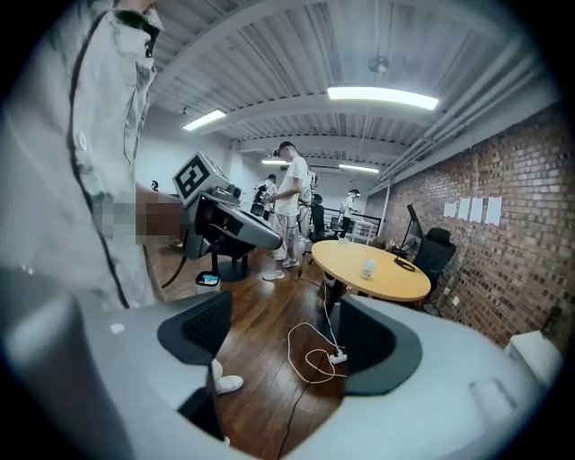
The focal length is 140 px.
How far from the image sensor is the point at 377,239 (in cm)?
436.9

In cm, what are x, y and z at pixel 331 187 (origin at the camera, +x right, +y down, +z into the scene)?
(181.4, -171.8, 522.9)

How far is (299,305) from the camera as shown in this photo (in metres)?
1.356

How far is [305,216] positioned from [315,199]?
838 mm

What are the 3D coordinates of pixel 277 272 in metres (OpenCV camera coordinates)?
(-0.139, 0.597, 1.829)

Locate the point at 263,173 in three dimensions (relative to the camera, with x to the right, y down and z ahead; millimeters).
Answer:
(-1006, -2390, 5527)

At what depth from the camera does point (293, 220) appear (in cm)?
150.0

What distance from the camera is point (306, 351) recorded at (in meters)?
0.826

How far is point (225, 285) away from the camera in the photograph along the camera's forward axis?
1.464 metres

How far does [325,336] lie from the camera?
98.0 cm

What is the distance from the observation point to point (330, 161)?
14.916ft

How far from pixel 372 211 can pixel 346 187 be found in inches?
62.40

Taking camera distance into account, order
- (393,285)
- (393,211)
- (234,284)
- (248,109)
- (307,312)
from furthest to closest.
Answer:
1. (393,211)
2. (248,109)
3. (234,284)
4. (307,312)
5. (393,285)

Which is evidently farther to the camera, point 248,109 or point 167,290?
point 248,109

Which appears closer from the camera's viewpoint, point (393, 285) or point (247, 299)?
point (393, 285)

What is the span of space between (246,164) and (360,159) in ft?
13.383

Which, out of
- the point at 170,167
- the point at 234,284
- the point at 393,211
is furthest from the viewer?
the point at 393,211

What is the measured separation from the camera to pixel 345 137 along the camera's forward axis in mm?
2800

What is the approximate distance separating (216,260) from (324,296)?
144.7cm

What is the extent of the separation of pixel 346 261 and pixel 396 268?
436 mm

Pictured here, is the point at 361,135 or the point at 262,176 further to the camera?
the point at 262,176

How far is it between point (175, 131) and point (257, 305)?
409.0 cm

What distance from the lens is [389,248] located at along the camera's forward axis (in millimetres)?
3652
